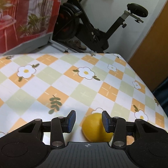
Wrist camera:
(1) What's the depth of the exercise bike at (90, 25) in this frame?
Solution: 84.9 cm
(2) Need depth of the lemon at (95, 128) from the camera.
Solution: 16.3 cm
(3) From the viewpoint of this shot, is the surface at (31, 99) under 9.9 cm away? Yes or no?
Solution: no
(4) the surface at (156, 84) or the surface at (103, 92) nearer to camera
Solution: the surface at (103, 92)
